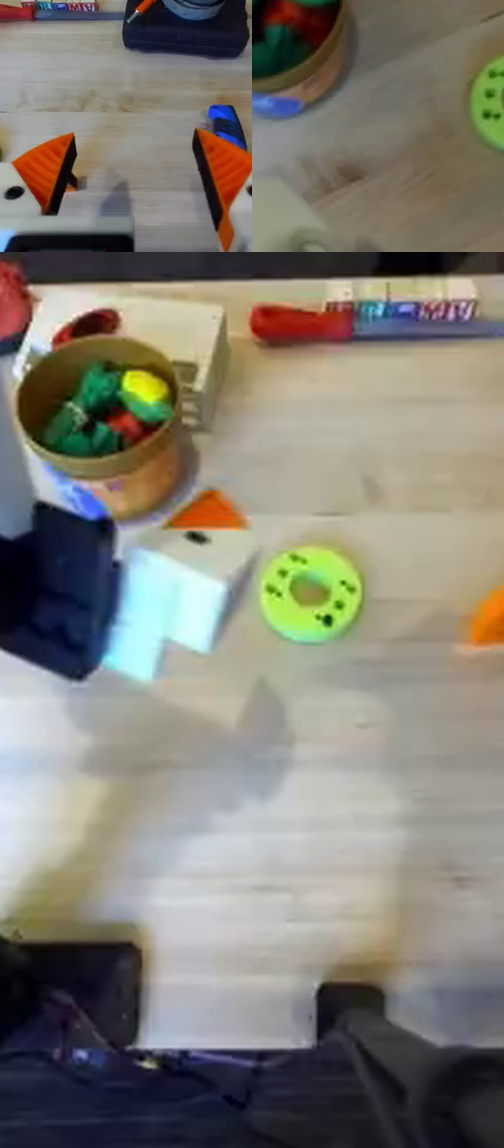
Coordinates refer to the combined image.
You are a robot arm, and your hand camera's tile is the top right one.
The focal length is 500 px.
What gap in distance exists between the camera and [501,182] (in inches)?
17.95

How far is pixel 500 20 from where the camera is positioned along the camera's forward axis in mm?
527

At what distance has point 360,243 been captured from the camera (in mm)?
440

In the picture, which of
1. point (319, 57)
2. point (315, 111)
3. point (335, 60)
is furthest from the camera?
point (315, 111)

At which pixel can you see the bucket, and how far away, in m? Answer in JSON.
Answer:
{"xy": [263, 21], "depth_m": 0.456}

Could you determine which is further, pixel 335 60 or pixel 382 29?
pixel 382 29

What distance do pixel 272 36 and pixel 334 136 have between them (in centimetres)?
10.9

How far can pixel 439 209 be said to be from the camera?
44.8 cm

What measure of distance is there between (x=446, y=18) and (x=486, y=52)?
0.187ft

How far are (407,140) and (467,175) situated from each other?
64 millimetres

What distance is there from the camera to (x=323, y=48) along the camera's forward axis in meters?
0.421

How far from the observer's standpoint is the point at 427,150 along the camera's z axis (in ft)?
1.551

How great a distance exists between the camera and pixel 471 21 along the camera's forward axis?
528mm

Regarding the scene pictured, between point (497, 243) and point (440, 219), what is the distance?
0.171 ft

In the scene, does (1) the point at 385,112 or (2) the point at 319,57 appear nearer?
(2) the point at 319,57

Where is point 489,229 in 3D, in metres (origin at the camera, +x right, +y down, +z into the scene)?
(0.097, 0.090, 0.439)

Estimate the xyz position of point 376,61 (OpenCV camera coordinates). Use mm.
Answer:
(-2, -66, 515)

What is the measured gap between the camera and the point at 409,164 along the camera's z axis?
1.535ft
